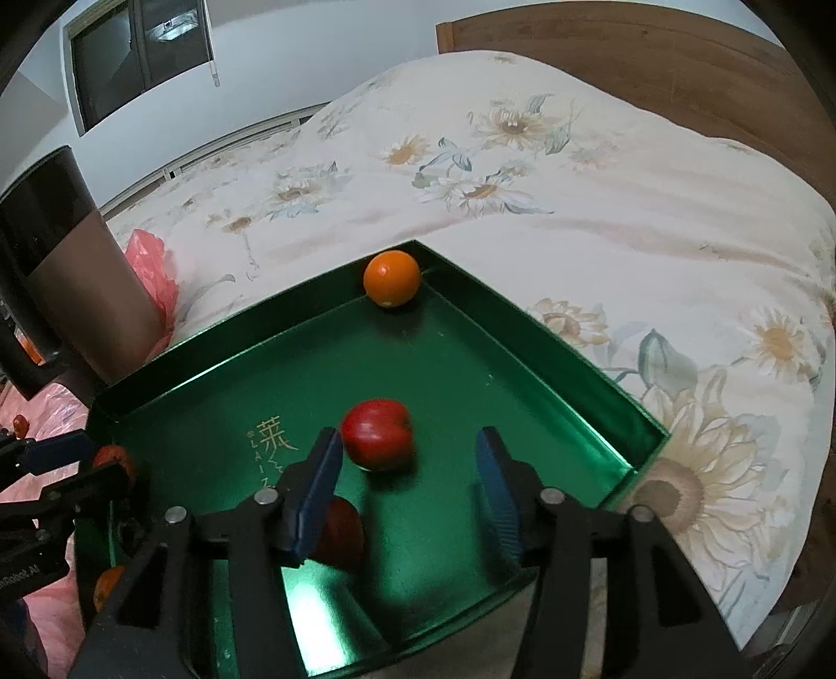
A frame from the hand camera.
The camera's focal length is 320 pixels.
Find which of the floral bedsheet at column 677, row 255 and the green tray at column 236, row 404 lies farther from the camera. Answer in JSON. Answer: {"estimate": "floral bedsheet"}
The small orange at column 393, row 274 to the red fruit at column 375, row 430, how far, in inches? Answer in JSON. Answer: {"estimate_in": 4.6}
Determine the physical width of the small orange at column 393, row 274. [inches] Answer in JSON. Answer: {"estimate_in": 1.6}
hey which is further back, the red fruit at column 375, row 430 or the small orange at column 393, row 274
Answer in JSON. Answer: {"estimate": "small orange"}
